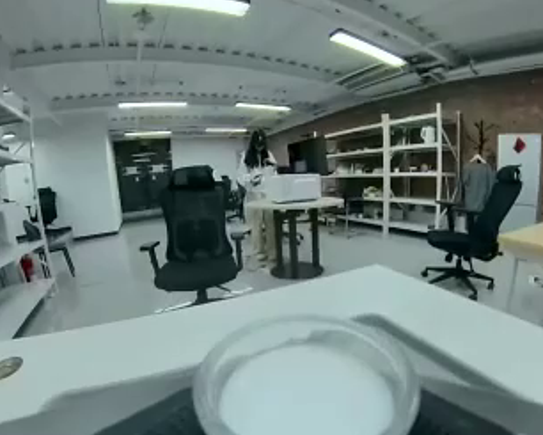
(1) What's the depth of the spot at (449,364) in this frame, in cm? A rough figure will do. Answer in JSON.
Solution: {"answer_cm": 15}
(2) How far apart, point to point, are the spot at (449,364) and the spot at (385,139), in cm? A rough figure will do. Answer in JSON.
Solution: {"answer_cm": 330}
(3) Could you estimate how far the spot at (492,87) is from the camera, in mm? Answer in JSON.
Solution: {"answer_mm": 2189}
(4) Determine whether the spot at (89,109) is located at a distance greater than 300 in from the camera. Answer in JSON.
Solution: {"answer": false}
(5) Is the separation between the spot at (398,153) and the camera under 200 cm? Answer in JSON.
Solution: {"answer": false}
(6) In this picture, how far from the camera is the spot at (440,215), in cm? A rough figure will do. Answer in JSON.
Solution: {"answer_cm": 258}
